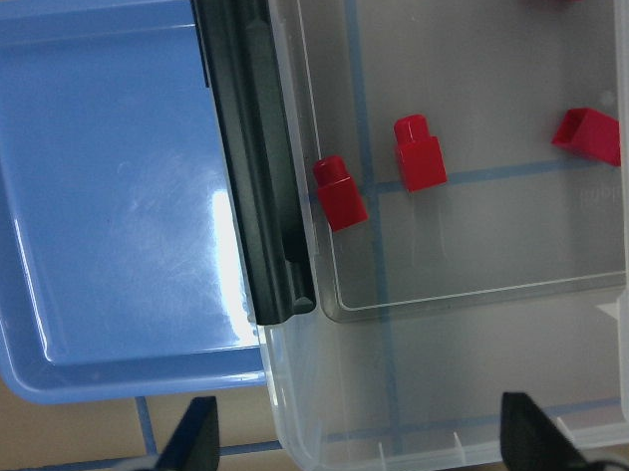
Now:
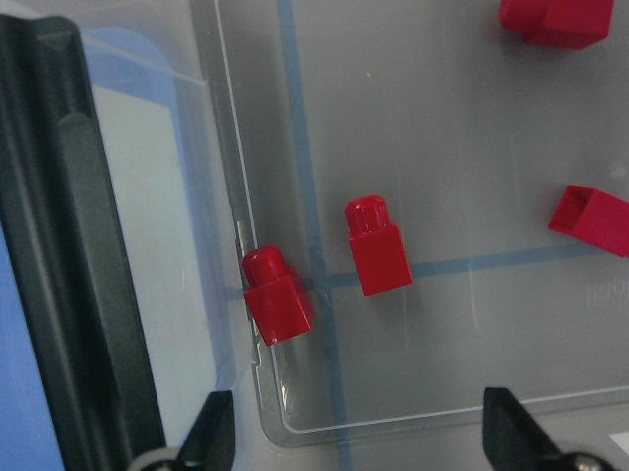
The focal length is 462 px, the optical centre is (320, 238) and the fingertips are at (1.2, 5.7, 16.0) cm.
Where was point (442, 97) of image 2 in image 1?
[469, 37]
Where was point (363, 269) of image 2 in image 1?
[408, 170]
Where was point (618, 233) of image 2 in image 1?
[605, 144]
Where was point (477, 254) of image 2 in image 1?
[493, 166]
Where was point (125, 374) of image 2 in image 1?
[280, 205]
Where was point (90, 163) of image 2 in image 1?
[266, 56]
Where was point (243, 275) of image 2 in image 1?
[312, 179]
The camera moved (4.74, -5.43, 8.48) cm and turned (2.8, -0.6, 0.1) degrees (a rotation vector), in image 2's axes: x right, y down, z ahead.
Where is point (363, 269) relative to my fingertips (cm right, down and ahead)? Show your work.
In image 1: (408, 170)
Lens distortion: small
With the camera's turn undone = (408, 170) rotated by (-2.8, 0.6, -0.1) degrees = (412, 193)
Shift in y = 193 − 269 = -76 px
Pixels from centre = 193 − 238 = -45 px
Depth = (focal length × move down − pixels from centre × move ahead) ÷ shift = (462 × (-5.43) − (-45) × 8.48) ÷ (-76) = (-2508.66 − (-381.6)) ÷ (-76) = -2127.06 ÷ (-76) = 28.0 cm
Right of the camera = (x − centre x) × depth ÷ focal length = (363 − 320) × 28.0 ÷ 462 = 2.6 cm
Down from the camera = (y − centre y) × depth ÷ focal length = (269 − 238) × 28.0 ÷ 462 = 1.9 cm
Offset = (right, down, depth) − fingertips = (2.6, 1.9, 28.0) − (1.2, 5.7, 16.0) = (1.4, -3.8, 12.0) cm
Would the fingertips close on that exact spot? no
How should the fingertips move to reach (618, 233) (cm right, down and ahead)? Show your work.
In image 1: (605, 144)
Lens distortion: small
With the camera's turn undone = (605, 144) rotated by (-2.8, 0.6, -0.1) degrees = (609, 166)
Shift in y = 166 − 233 = -67 px
Pixels from centre = 166 − 238 = -72 px
Depth = (focal length × move down − pixels from centre × move ahead) ÷ shift = (462 × (-5.43) − (-72) × 8.48) ÷ (-67) = (-2508.66 − (-610.56)) ÷ (-67) = -1898.1 ÷ (-67) = 28.3 cm
Right of the camera = (x − centre x) × depth ÷ focal length = (618 − 320) × 28.3 ÷ 462 = 18.3 cm
Down from the camera = (y − centre y) × depth ÷ focal length = (233 − 238) × 28.3 ÷ 462 = -0.3 cm
Offset = (right, down, depth) − fingertips = (18.3, -0.3, 28.3) − (1.2, 5.7, 16.0) = (17.1, -6.0, 12.3) cm
Would the fingertips close on that exact spot? no
